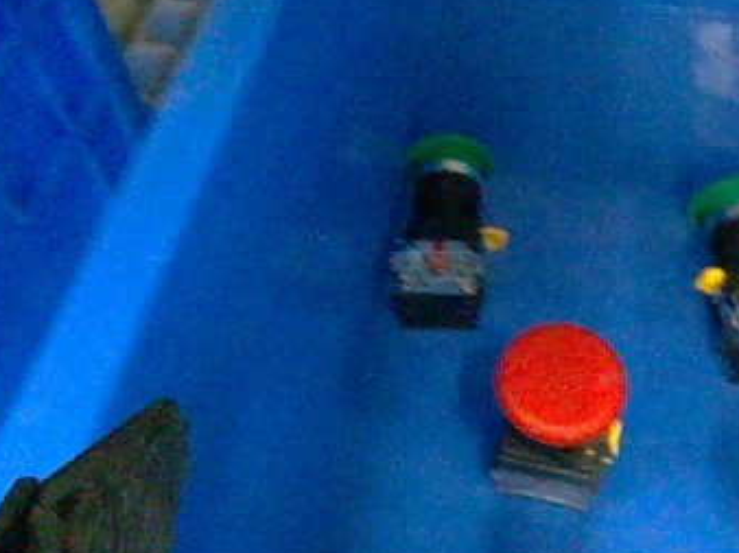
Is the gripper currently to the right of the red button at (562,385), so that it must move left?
no
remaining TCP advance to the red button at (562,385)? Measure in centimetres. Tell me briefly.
Estimated 14.1 cm.
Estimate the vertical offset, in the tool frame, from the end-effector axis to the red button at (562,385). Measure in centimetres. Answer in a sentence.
It's 10.7 cm down.
